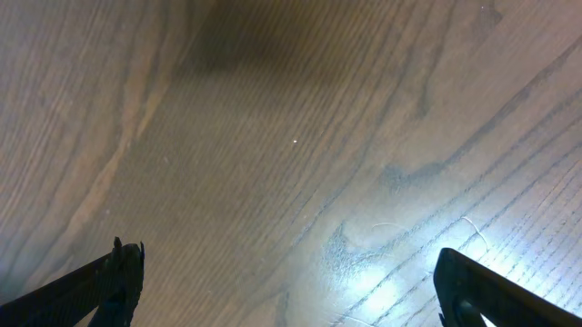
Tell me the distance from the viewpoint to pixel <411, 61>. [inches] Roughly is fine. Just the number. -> 8
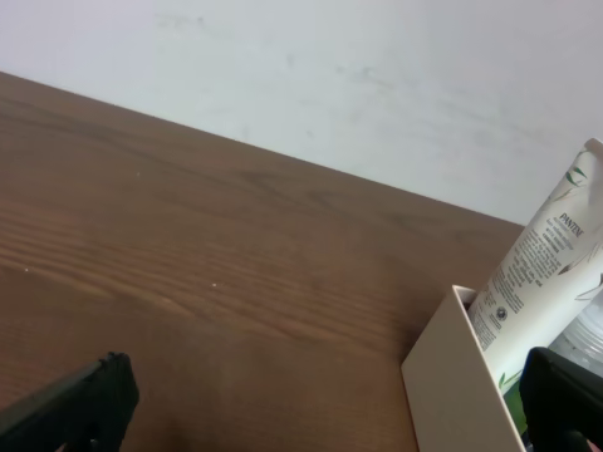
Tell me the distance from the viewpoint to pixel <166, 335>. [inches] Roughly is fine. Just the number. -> 12
